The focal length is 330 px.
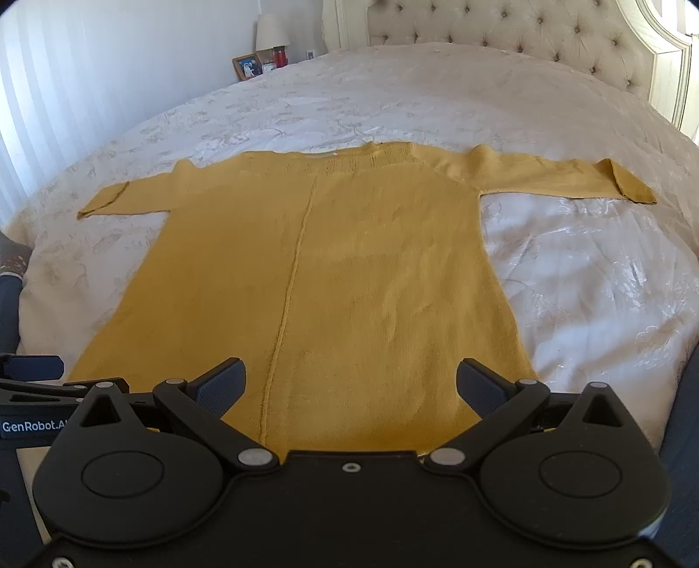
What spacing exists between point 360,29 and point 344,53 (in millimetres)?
266

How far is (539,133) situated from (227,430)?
71.7 centimetres

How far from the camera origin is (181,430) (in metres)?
0.068

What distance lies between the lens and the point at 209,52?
4.397 ft

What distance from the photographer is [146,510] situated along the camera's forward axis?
36 millimetres

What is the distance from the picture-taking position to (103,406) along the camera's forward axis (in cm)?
6.8

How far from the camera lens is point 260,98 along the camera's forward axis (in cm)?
82.3

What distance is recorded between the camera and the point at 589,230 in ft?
1.038

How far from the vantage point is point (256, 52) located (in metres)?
1.572

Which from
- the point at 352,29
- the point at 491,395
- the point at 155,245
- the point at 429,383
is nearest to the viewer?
the point at 491,395

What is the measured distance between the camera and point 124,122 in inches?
45.60

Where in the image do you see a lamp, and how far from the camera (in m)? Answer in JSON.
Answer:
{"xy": [271, 31], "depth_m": 1.358}

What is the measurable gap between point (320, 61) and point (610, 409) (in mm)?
1455

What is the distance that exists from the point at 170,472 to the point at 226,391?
0.219ft

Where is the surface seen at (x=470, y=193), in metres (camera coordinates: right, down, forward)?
(0.148, -0.121, 0.383)

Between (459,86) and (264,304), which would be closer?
(264,304)

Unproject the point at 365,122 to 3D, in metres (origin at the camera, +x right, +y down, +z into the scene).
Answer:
(0.024, -0.334, 0.593)

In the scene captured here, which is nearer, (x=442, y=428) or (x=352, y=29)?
(x=442, y=428)
